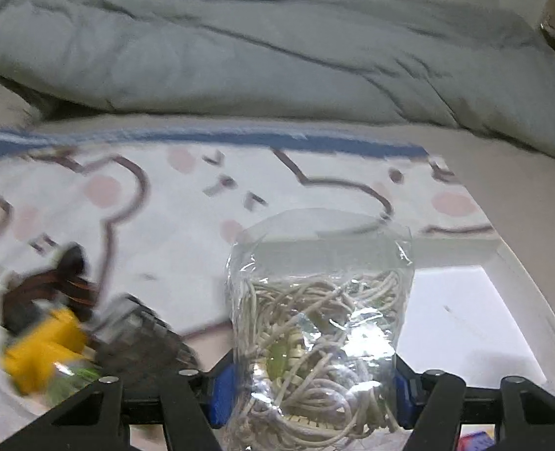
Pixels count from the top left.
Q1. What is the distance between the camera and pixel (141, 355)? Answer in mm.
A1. 233 mm

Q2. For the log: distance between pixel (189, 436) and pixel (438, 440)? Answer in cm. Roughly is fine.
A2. 5 cm

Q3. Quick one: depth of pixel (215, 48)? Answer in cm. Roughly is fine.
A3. 61 cm

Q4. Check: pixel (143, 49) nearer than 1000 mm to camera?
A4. Yes

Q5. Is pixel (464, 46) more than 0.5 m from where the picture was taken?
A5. Yes

